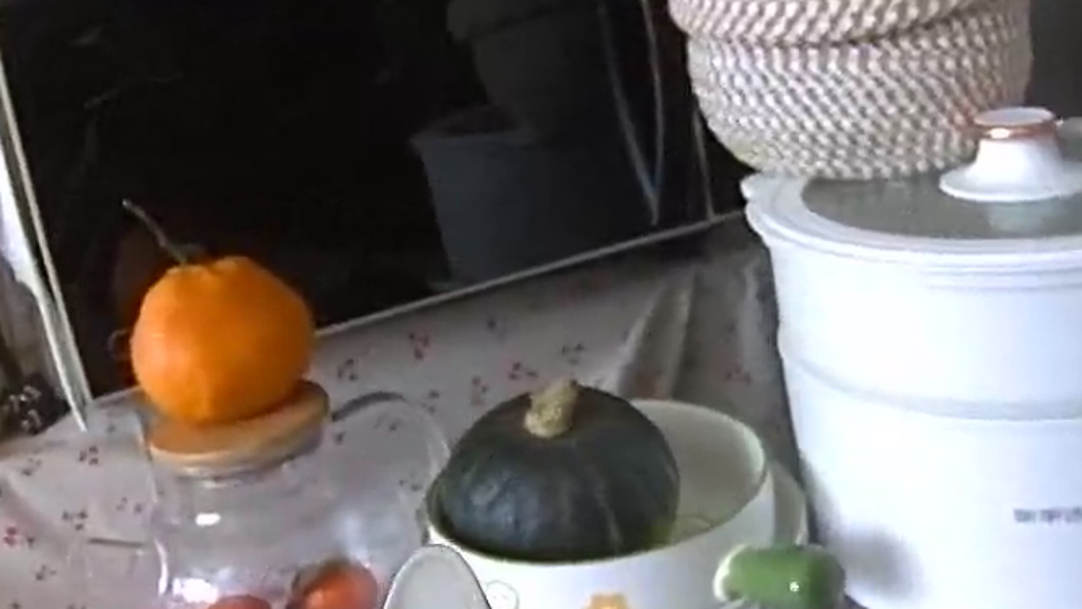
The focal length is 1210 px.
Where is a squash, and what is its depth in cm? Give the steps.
Pixel: (560, 469)
Edges: (441, 472), (679, 472)
Size in the image = 679 - 441 = 238 px
Actual size ≈ 10.2 cm
Depth = focal length · actual size / size in the image = 1210 · 10.2 / 238 = 51.9 cm
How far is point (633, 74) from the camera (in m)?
0.69
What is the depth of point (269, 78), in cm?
60.0
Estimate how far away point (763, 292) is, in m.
0.80
